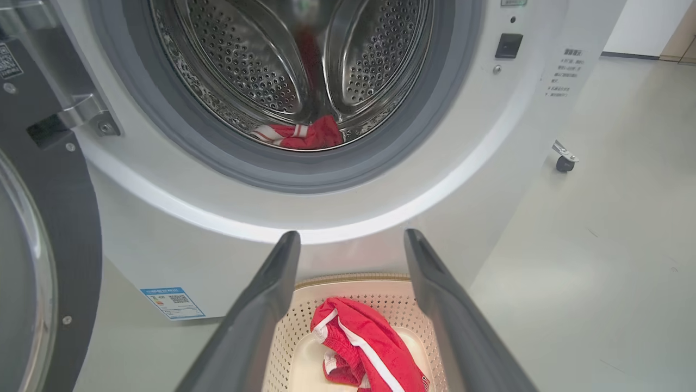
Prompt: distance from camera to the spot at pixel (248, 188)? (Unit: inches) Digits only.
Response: 12.7

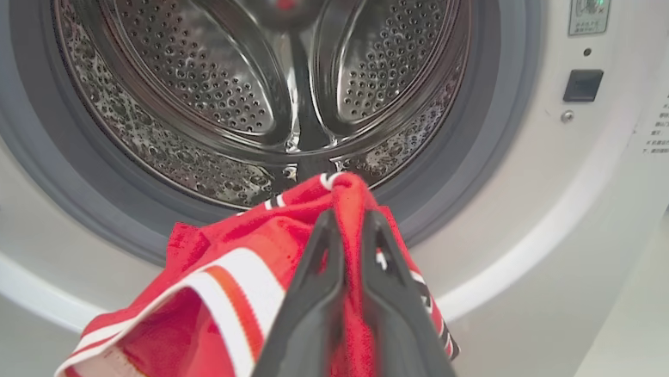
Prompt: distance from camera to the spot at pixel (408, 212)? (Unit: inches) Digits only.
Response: 12.2

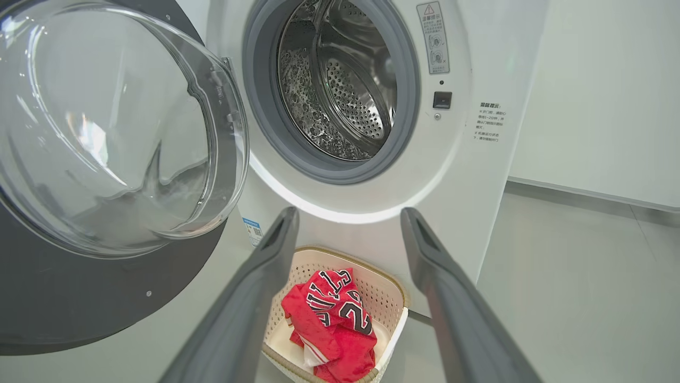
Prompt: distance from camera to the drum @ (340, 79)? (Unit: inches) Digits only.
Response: 30.3

